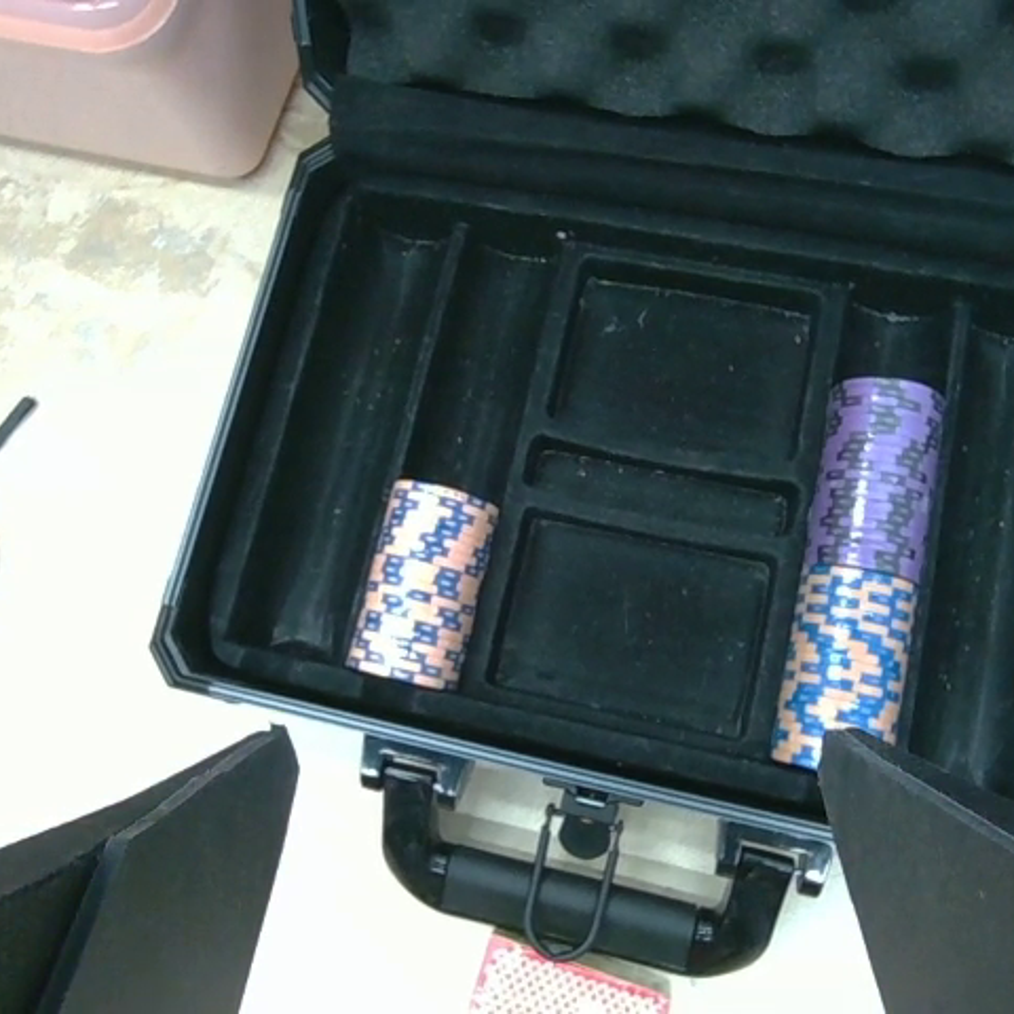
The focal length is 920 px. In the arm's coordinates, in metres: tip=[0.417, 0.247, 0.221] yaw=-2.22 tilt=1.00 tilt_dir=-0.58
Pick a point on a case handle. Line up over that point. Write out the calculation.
Case handle: at (696, 941)
Going straight down, the gripper lands at: (611, 752)
Error right in the image ≈ 0.027 m
Error up in the image ≈ -0.062 m
Image right, in the arm's axes = (cos(yaw), sin(yaw)) = (cos(-2.22), sin(-2.22)) = (-0.605, -0.797)
Image up, in the arm's axes = (-sin(yaw), cos(yaw)) = (0.797, -0.605)
Move = error right × image right + error up × image up = 0.027 × (-0.605, -0.797) + (-0.062) × (0.797, -0.605) = (-0.066, 0.016) m
Target = tip + move = (0.417, 0.247) + (-0.066, 0.016) = (0.351, 0.263) m
Length of the move = √((-0.066)² + 0.016²) = 0.068 m
Already lined up (within 0.02 m)? 0.068 ≥ 0.02, so no
